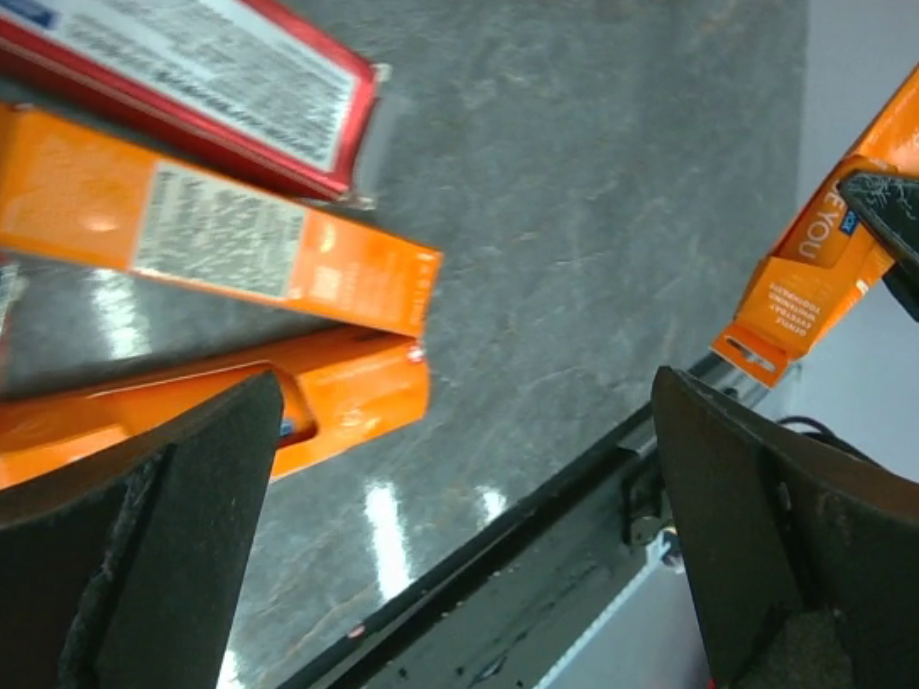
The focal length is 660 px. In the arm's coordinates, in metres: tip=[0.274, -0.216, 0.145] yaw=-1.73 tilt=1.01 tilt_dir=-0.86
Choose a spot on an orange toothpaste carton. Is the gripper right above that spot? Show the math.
Orange toothpaste carton: at (26, 181)
Going straight down, the gripper lands at: (200, 309)
Gap right in the image ≈ -0.058 m
Gap up in the image ≈ 0.046 m
Image right, in the arm's axes = (cos(yaw), sin(yaw)) = (cos(-1.73), sin(-1.73)) = (-0.159, -0.987)
Image up, in the arm's axes = (-sin(yaw), cos(yaw)) = (0.987, -0.159)
Move = gap right × image right + gap up × image up = -0.058 × (-0.159, -0.987) + 0.046 × (0.987, -0.159) = (0.055, 0.050) m
Target = tip + move = (0.274, -0.216) + (0.055, 0.050) = (0.329, -0.166) m
Distance to move = √(0.055² + 0.050²) = 0.074 m
Lined up (within 0.02 m)? 0.074 ≥ 0.02, so no
